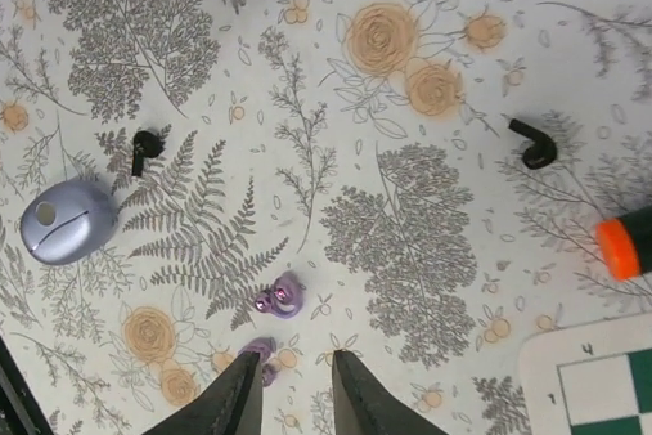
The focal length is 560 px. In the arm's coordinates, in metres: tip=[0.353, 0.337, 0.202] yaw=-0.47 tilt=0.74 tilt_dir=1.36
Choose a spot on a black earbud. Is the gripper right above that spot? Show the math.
Black earbud: at (538, 155)
Spot straight below the gripper: (377, 273)
Gap right in the image ≈ 0.086 m
Gap up in the image ≈ 0.066 m
Image right, in the arm's axes = (cos(yaw), sin(yaw)) = (cos(-0.47), sin(-0.47)) = (0.892, -0.453)
Image up, in the arm's axes = (-sin(yaw), cos(yaw)) = (0.453, 0.892)
Move = gap right × image right + gap up × image up = 0.086 × (0.892, -0.453) + 0.066 × (0.453, 0.892) = (0.107, 0.020) m
New position = tip + move = (0.353, 0.337) + (0.107, 0.020) = (0.460, 0.357) m
Distance to move = √(0.107² + 0.020²) = 0.109 m
Lined up (within 0.02 m)? 0.109 ≥ 0.02, so no
